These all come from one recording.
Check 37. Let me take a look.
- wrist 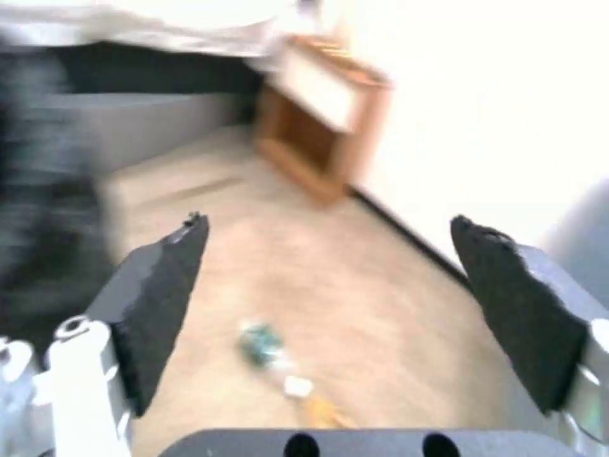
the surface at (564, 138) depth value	4 ft.
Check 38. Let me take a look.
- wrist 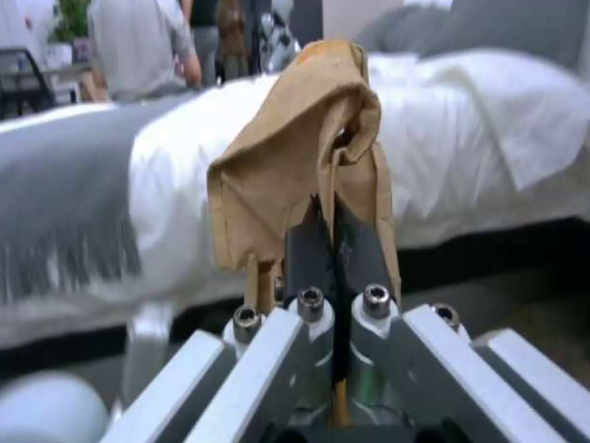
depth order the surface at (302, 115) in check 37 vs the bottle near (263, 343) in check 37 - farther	The surface at (302, 115) in check 37.
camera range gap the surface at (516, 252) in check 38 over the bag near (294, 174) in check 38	2 ft.
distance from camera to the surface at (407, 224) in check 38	2 ft.
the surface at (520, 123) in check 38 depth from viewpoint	2 ft.
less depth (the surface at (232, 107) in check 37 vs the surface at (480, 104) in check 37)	The surface at (480, 104) in check 37.
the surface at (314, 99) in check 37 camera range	4 ft.
